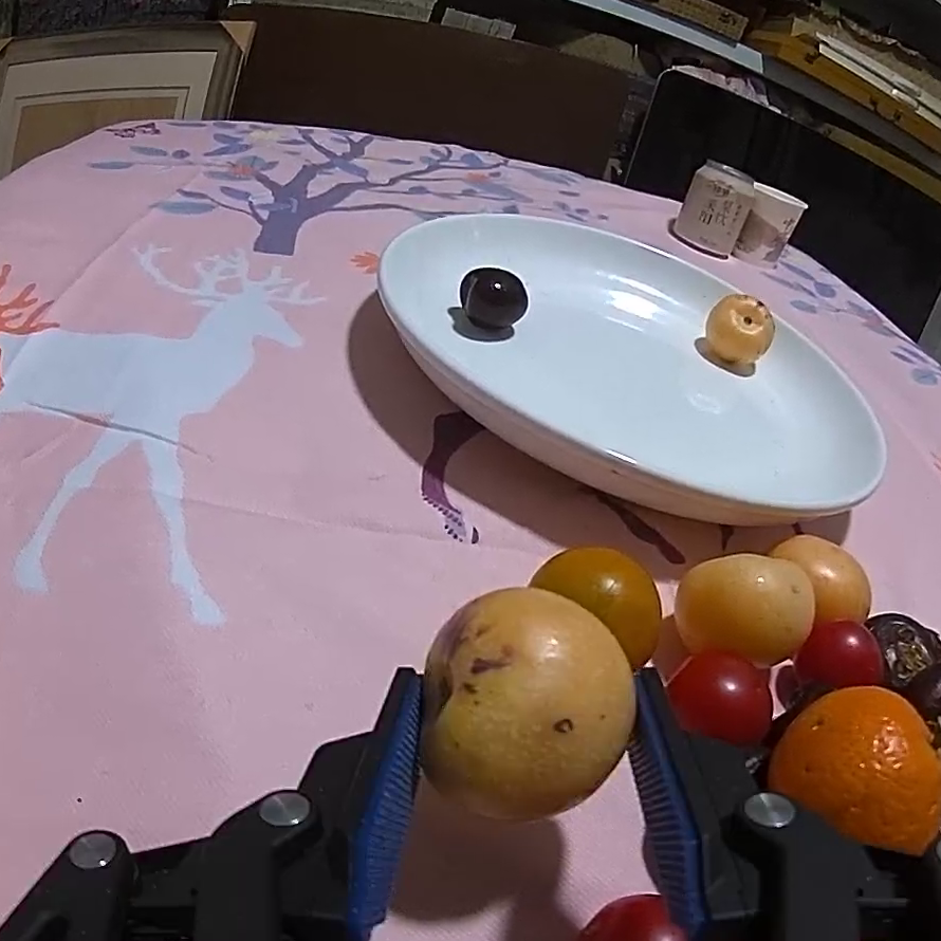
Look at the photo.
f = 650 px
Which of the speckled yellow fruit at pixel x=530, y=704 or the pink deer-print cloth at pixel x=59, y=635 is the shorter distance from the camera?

The speckled yellow fruit.

